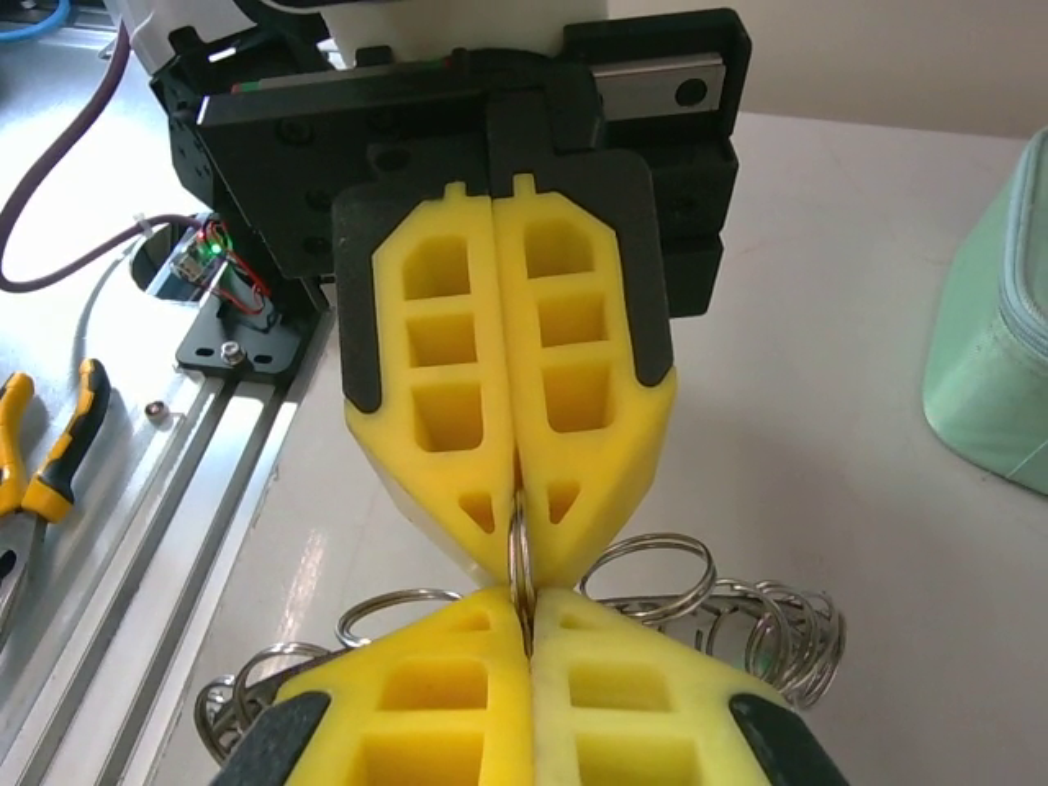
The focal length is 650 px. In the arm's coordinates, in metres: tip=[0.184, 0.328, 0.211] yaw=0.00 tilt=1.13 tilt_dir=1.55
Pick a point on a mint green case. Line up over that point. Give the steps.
Mint green case: pixel (988, 361)
Where the gripper would land: below the picture
Offset right in the picture ≈ 0.237 m
Offset up in the picture ≈ 0.179 m
Picture right, in the arm's axes = (cos(yaw), sin(yaw)) = (cos(0.00), sin(0.00)) = (1.000, 0.000)
Picture up, in the arm's axes = (-sin(yaw), cos(yaw)) = (0.000, 1.000)
Move = offset right · picture right + offset up · picture up = 0.237 · (1.000, 0.000) + 0.179 · (0.000, 1.000) = (0.237, 0.179) m
Goal = tip + move = (0.184, 0.328) + (0.237, 0.179) = (0.421, 0.507) m
Distance to move = √(0.237² + 0.179²) = 0.297 m
Lined up already (within 0.02 m)? 0.297 ≥ 0.02, so no
